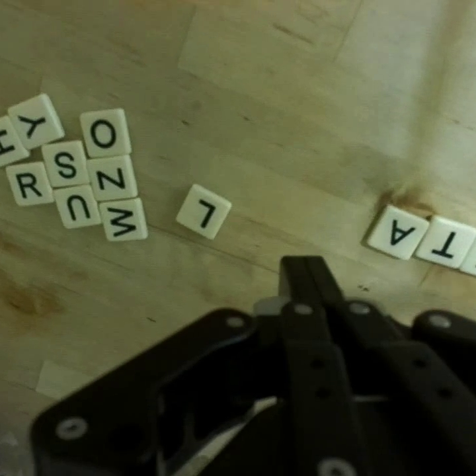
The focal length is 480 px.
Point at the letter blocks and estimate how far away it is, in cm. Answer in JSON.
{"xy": [448, 243], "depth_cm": 19.7}
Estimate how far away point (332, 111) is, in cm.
18.7
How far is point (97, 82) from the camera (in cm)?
19.6
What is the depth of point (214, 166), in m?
0.20
